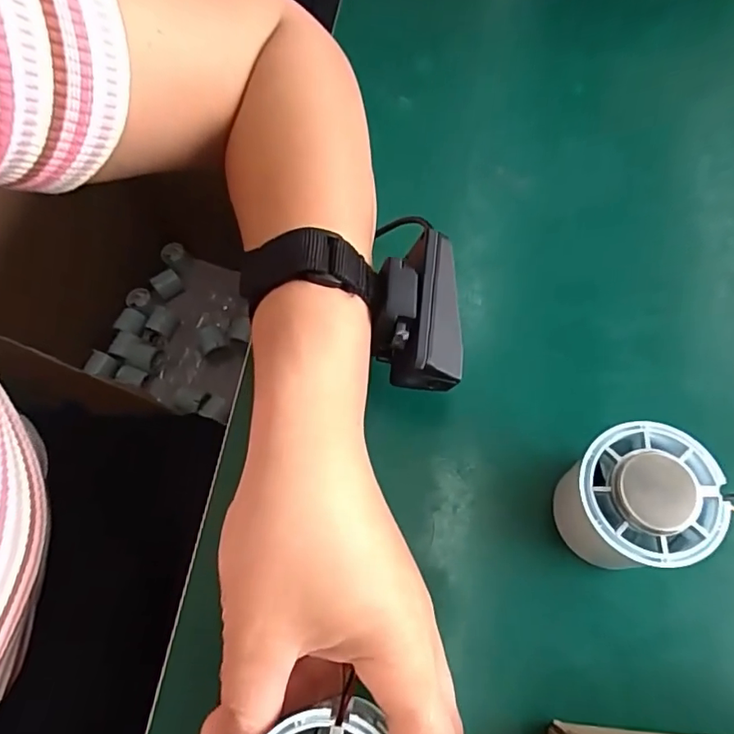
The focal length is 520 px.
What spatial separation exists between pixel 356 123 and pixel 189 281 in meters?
0.941

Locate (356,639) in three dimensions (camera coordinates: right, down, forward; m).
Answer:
(-0.003, 0.088, 0.166)

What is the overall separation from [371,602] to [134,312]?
105.5cm

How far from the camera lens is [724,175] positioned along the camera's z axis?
1.049ft

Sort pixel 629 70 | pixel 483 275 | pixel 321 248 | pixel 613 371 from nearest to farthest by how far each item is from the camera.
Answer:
1. pixel 321 248
2. pixel 613 371
3. pixel 483 275
4. pixel 629 70

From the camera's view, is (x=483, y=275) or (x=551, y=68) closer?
(x=483, y=275)

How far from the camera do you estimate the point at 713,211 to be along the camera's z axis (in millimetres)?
306

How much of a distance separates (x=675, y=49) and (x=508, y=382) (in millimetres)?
288

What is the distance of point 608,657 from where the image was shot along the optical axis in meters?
0.214

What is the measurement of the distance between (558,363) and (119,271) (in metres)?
0.975

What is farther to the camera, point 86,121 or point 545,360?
point 545,360

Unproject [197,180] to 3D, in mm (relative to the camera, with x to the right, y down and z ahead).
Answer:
(-328, -366, 1072)

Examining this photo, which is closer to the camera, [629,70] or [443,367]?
[443,367]

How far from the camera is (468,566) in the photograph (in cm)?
23.8

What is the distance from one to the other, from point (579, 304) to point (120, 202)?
2.929ft

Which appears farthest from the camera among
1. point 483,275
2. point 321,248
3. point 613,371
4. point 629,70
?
point 629,70

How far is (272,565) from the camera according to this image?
16.9 centimetres

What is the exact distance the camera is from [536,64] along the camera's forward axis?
0.398 meters

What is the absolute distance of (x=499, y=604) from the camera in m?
0.230

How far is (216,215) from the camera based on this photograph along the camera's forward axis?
3.674ft

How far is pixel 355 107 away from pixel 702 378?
23.3 cm

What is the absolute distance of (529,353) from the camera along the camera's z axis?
0.280 metres

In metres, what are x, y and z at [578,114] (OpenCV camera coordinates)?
(0.150, -0.176, 0.367)
